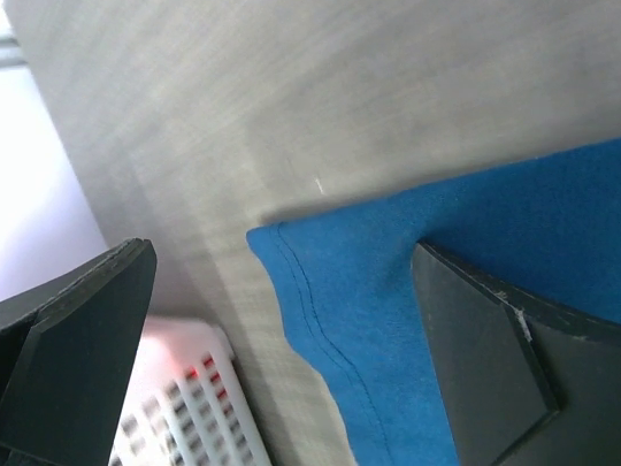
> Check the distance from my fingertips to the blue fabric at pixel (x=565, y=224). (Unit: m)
approx 0.081m
